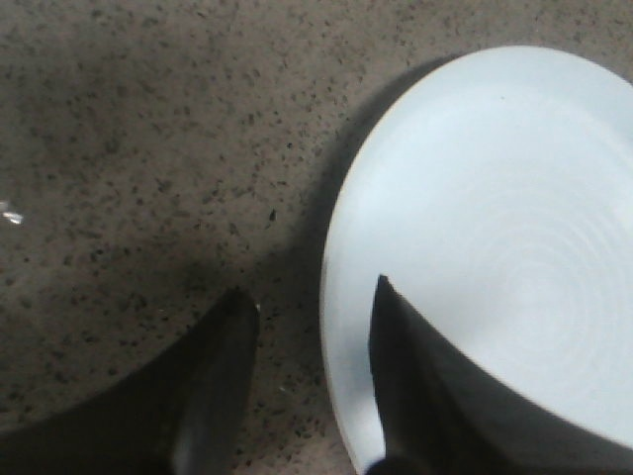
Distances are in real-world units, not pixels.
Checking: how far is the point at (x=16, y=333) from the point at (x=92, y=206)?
3.8 cm
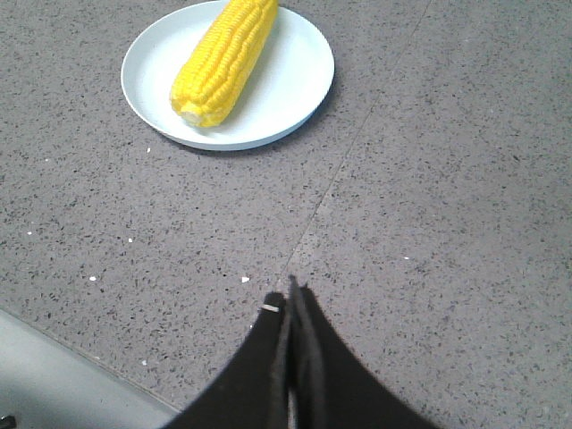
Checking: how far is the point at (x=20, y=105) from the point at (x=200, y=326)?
26.4 cm
